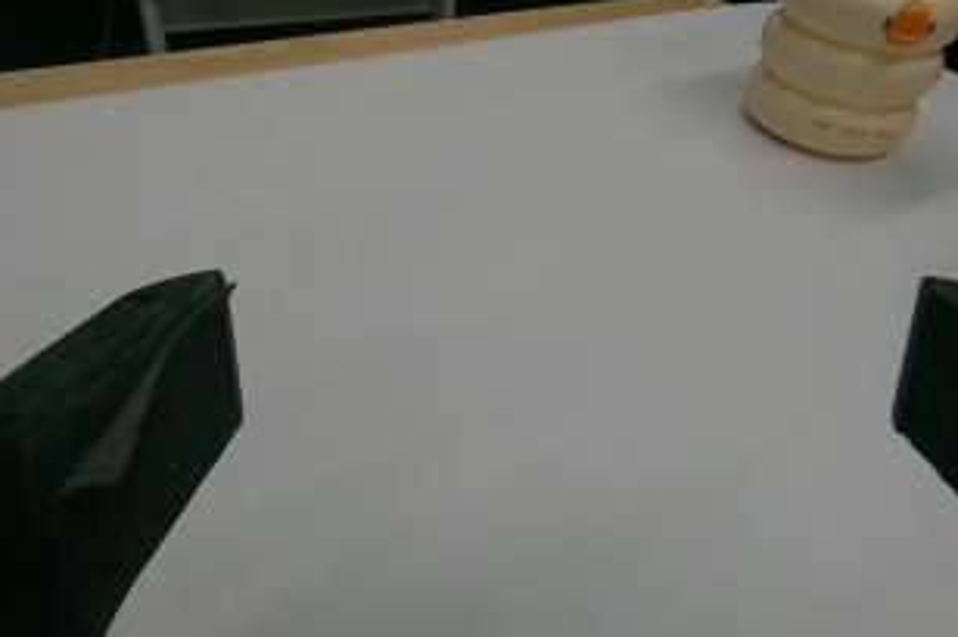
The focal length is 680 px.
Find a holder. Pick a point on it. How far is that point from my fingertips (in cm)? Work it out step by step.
Where the fingertips would meet: pixel (558, 309), depth ≈ 11.4 cm
Holder: pixel (856, 51), depth ≈ 36.1 cm
Forward = object depth - fingertip depth = 36.1 - 11.4 = 24.7 cm
Right of the fingertips ≈ 18.2 cm
Down from the fingertips ≈ -12.2 cm
Total distance = sqrt(forward^2 + right^2 + down^2) = sqrt(24.7^2 + 18.2^2 + (-12.2)^2) = 33.0 cm
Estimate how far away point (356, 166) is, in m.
0.344
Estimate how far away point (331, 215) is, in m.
0.308
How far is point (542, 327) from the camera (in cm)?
26.5
